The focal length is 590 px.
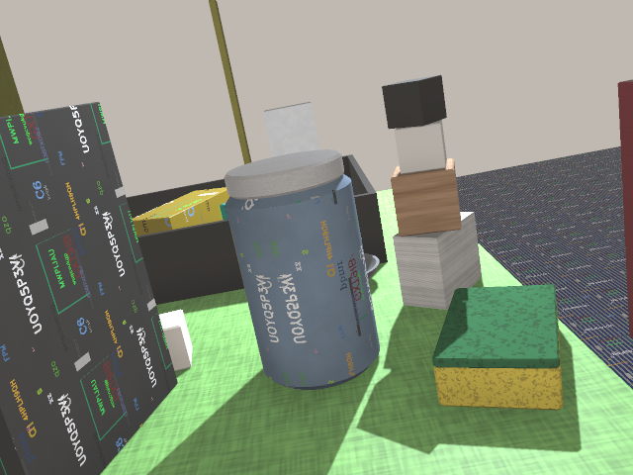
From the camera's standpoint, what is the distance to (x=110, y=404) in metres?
0.362

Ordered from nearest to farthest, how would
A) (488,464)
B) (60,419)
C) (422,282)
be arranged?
(488,464) < (60,419) < (422,282)

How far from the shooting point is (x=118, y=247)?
0.387m

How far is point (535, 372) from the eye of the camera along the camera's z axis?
0.321 metres

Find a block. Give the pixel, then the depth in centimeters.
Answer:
(420, 147), 46.2 centimeters

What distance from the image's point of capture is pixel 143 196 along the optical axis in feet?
2.907

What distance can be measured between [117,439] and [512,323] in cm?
25.6

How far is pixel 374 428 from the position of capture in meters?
0.340

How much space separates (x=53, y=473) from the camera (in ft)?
1.023

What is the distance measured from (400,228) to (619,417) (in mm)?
217

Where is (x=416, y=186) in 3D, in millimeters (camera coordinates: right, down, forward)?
(79, -40, 465)

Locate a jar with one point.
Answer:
(303, 268)

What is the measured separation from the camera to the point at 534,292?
0.401 metres

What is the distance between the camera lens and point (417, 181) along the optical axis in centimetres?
46.3

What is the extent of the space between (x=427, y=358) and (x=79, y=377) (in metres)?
0.224

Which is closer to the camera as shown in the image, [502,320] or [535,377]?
[535,377]

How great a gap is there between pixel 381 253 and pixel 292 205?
0.273 m

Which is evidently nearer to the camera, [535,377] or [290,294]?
[535,377]

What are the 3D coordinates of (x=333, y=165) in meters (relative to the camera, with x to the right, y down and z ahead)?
(0.011, -0.045, 0.369)
